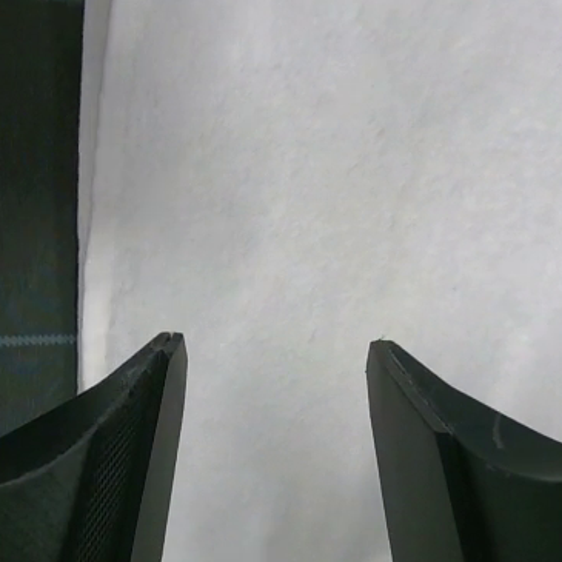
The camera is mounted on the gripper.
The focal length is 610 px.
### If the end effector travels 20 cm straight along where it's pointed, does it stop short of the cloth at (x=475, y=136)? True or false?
False

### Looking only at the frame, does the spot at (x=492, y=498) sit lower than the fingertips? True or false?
True.

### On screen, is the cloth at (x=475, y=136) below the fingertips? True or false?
False.

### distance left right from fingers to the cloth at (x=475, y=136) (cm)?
It comes to 7.4 cm to the right.

